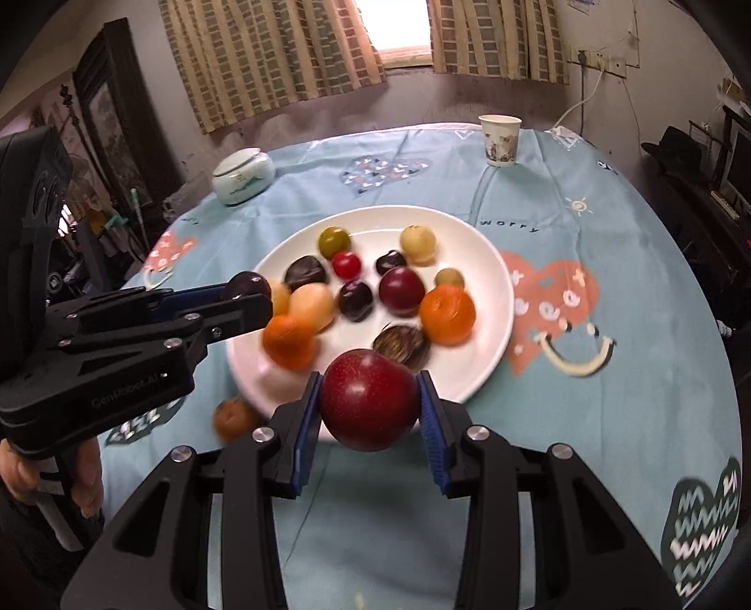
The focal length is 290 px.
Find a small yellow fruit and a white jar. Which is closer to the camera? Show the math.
Small yellow fruit: pixel (311, 303), depth ≈ 24.7 cm
White jar: pixel (246, 172), depth ≈ 48.1 cm
Depths: 24.7 < 48.1
Closer: small yellow fruit
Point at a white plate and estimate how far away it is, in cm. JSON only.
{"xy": [460, 369], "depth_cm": 20.5}
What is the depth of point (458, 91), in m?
0.815
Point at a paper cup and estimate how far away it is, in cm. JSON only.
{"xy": [501, 130], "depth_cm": 35.9}
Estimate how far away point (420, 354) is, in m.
0.205
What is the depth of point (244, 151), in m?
0.501
